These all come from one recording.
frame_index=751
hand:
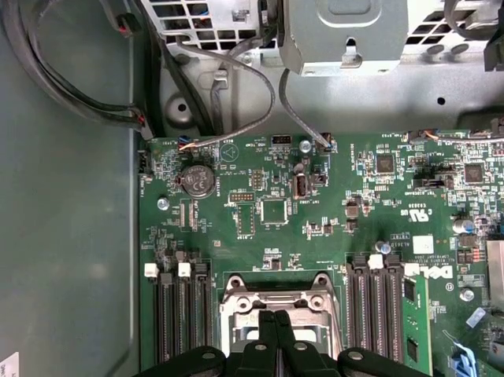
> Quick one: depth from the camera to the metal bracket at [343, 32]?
Around 12.6 centimetres.
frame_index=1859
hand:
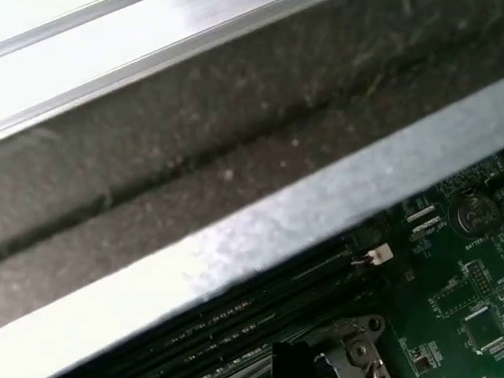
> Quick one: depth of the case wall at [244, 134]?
Close to 3.2 centimetres.
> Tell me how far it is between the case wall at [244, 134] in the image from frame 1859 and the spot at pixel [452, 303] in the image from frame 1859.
18.3 centimetres
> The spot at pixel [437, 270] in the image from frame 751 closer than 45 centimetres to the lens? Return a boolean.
True
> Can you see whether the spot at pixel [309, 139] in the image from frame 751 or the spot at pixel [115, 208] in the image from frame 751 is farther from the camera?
The farther one is the spot at pixel [309, 139] in the image from frame 751.
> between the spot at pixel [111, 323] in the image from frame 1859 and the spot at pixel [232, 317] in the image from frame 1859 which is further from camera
The spot at pixel [232, 317] in the image from frame 1859 is more distant.
